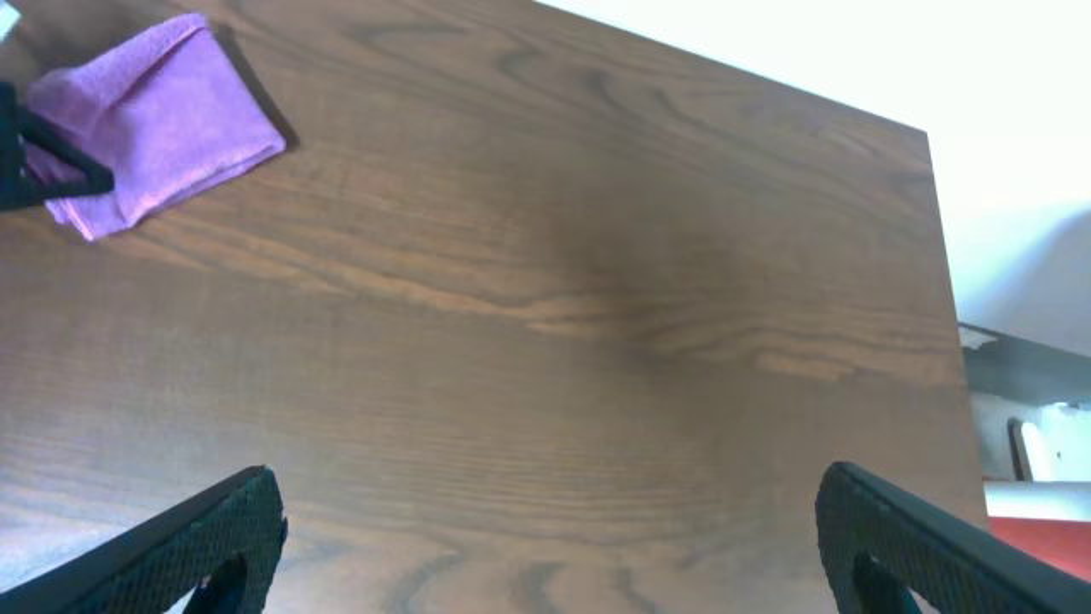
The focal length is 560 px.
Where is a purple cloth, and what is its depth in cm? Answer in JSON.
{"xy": [154, 108], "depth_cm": 41.6}
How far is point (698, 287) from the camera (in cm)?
53.1
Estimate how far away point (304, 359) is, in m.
0.41
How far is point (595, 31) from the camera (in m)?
0.59
